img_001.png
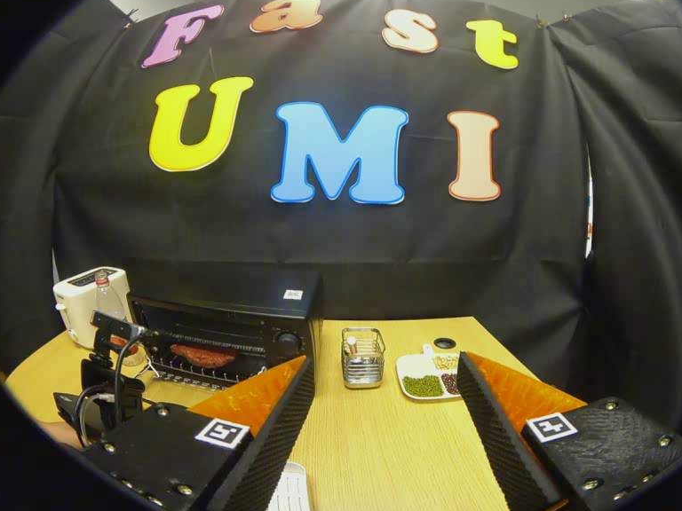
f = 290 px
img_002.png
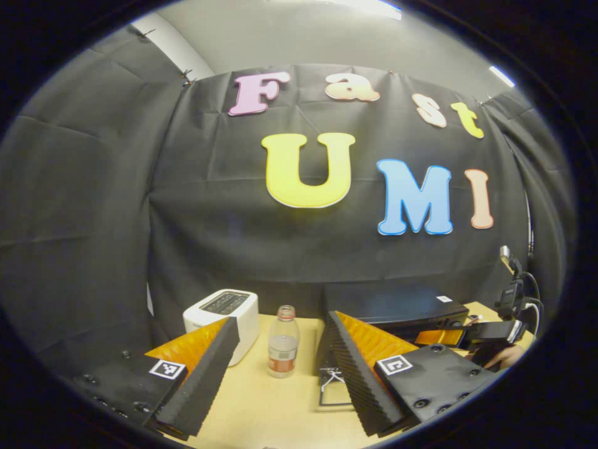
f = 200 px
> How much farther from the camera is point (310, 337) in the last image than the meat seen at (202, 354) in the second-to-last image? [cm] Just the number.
13.2
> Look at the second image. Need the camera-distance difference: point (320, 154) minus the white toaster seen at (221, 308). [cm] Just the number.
31.4
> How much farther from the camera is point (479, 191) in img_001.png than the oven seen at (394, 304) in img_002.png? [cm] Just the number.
25.9
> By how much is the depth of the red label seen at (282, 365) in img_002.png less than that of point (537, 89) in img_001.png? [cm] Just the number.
26.2
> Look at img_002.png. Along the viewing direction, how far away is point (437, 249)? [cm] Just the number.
67.5
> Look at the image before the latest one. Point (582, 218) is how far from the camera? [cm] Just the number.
63.5
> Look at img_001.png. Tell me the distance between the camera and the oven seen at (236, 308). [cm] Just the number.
38.3
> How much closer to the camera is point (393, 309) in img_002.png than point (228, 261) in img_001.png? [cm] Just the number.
34.0
